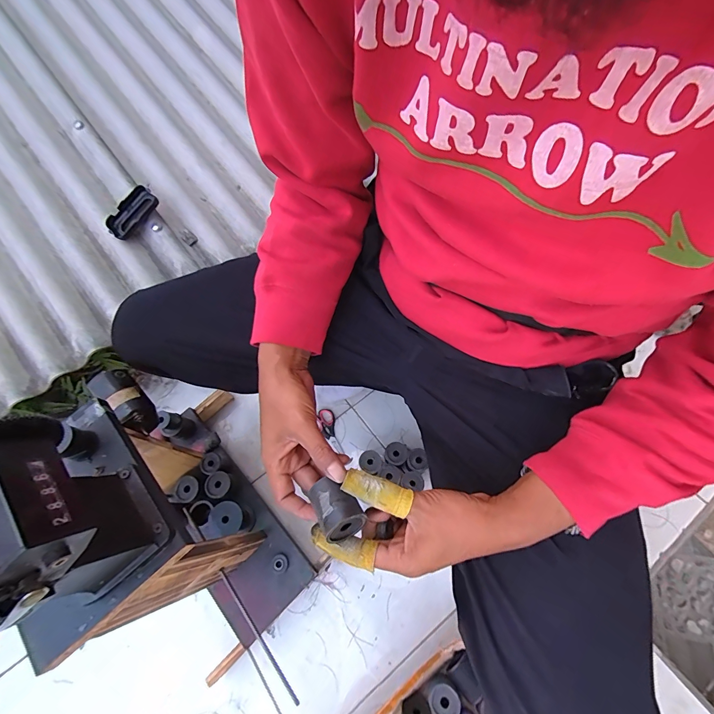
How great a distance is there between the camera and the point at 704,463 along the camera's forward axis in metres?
0.28

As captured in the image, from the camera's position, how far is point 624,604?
0.34 metres

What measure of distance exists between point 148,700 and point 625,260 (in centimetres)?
89.7

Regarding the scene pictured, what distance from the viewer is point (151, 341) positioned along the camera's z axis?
1.552ft

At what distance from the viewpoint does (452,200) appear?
28.7 cm

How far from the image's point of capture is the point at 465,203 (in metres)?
0.28

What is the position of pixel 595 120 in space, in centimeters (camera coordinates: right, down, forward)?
(12.8, -12.7, 18.9)

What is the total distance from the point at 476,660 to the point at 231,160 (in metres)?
0.95

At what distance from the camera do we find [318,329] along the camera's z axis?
42.7 centimetres

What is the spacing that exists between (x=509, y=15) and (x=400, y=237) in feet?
0.64

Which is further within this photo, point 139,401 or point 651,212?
point 139,401

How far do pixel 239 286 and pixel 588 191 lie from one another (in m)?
0.43

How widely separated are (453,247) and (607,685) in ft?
1.32

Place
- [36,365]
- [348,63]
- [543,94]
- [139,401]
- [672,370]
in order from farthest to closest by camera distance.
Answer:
[36,365] → [139,401] → [672,370] → [348,63] → [543,94]

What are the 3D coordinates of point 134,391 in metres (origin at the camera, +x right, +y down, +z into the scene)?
(-0.313, 0.049, 0.497)

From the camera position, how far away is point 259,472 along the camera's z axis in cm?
72.9

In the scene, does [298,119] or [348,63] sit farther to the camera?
[298,119]

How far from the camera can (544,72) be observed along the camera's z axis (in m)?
0.18

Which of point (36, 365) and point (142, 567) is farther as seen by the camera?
point (36, 365)

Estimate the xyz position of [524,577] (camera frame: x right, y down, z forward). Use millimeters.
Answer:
(167, 219, 351)

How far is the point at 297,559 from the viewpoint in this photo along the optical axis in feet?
1.96

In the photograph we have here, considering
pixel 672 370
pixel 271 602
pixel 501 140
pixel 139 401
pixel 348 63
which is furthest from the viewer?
pixel 271 602

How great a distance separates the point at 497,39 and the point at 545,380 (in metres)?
0.29
